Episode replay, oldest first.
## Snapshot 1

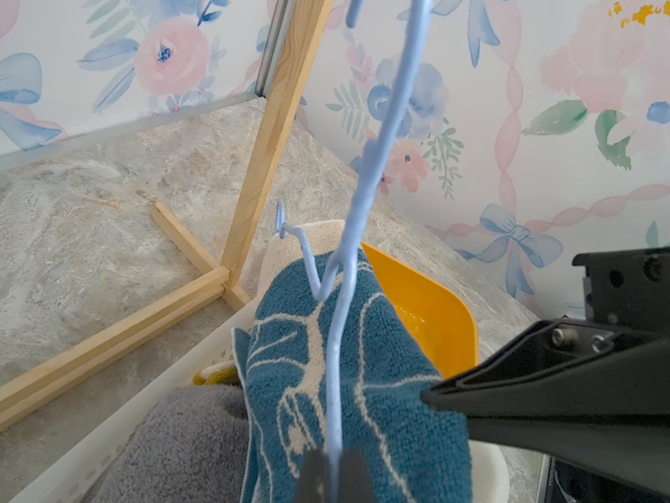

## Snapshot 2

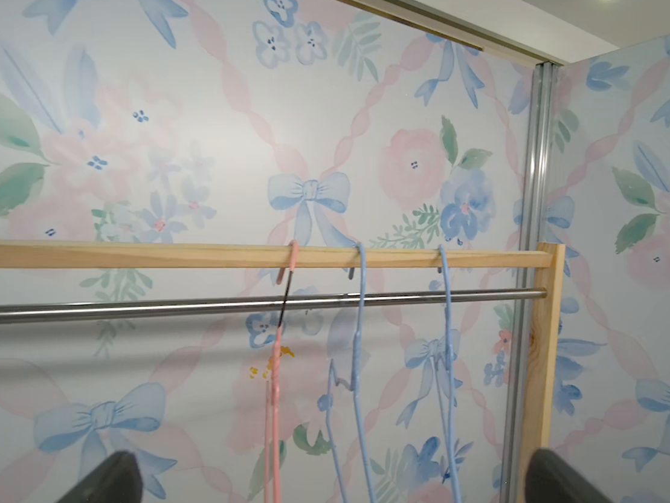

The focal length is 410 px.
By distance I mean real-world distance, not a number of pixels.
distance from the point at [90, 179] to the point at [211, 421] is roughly 34.4 centimeters
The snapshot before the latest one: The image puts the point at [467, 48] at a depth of 64.7 centimeters.
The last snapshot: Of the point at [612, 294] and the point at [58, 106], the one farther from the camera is the point at [612, 294].
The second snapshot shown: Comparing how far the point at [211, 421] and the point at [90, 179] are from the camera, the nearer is the point at [90, 179].
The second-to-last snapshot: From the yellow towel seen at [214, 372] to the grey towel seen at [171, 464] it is 8.3 centimeters.
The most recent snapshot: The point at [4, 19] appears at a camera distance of 42.7 centimeters.
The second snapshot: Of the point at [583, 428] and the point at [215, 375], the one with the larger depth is the point at [583, 428].
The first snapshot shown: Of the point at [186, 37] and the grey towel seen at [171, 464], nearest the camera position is the grey towel seen at [171, 464].
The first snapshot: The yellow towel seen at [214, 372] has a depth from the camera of 29.8 centimeters.
